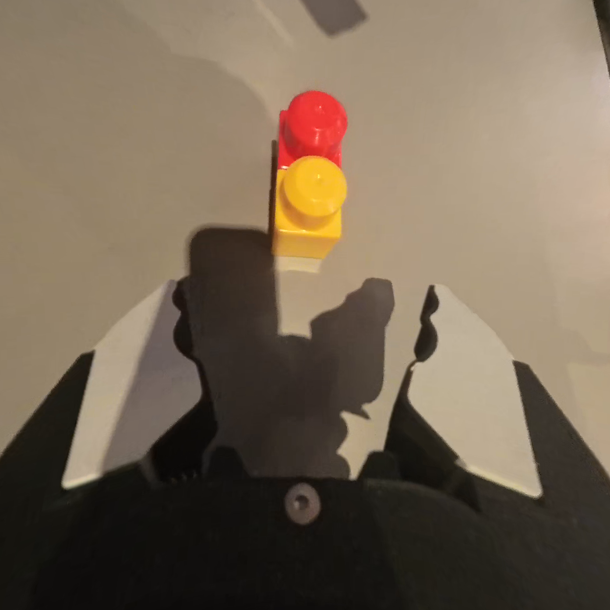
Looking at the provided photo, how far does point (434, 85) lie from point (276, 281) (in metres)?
0.18

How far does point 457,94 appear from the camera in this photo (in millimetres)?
205

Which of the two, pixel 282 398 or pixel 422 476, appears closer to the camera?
pixel 422 476

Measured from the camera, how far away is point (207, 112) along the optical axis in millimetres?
175

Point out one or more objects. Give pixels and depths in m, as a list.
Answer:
- yellow one-stud block [309, 209]: 0.120 m
- red one-stud block [313, 129]: 0.122 m

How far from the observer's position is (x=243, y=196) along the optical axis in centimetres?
17.3

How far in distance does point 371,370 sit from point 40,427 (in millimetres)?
146

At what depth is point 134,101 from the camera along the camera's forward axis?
169 millimetres

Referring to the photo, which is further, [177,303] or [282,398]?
[282,398]

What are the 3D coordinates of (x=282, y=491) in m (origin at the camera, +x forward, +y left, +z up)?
(0.051, 0.004, -0.032)

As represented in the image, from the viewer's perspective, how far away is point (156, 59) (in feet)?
0.57

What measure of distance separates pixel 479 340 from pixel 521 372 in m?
0.01

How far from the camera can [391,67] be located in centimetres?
19.9

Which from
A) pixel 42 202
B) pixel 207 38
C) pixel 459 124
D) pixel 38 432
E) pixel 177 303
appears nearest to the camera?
pixel 38 432

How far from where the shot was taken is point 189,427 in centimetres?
6.7

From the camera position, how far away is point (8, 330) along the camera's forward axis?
0.15m

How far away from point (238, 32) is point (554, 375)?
0.976 feet

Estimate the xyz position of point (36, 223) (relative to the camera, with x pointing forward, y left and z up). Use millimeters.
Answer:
(154, 140, 43)
